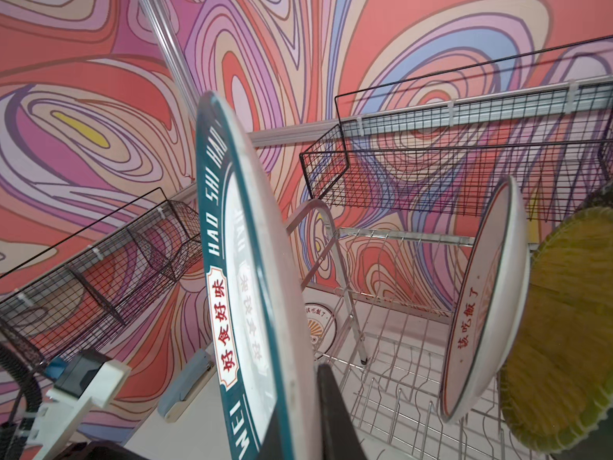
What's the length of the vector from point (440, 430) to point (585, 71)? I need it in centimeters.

Roughly 54.9 centimeters

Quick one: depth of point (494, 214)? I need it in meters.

Roughly 0.262 meters

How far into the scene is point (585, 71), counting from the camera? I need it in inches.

Roughly 13.5 inches

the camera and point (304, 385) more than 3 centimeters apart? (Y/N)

Y

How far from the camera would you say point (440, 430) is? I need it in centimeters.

Roughly 46.0 centimeters

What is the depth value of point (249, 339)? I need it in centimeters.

Roughly 18.1 centimeters

